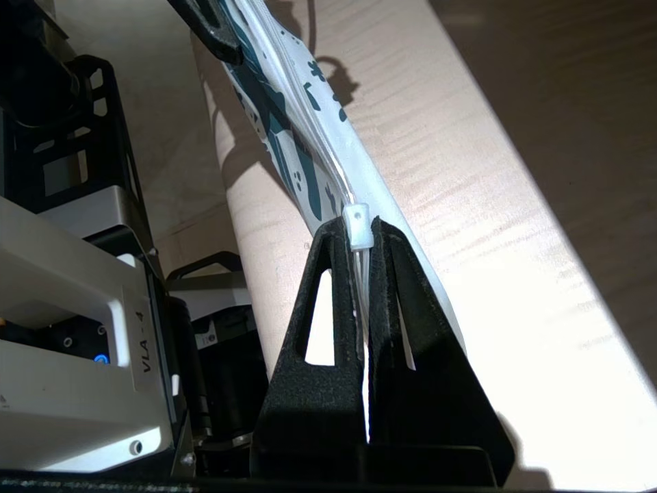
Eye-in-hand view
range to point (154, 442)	0.38 m.
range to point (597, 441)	0.23 m.
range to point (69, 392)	0.29 m.
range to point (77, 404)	0.29 m.
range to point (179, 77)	1.53 m.
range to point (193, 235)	1.28 m.
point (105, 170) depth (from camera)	0.51 m.
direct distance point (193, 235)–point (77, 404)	1.02 m.
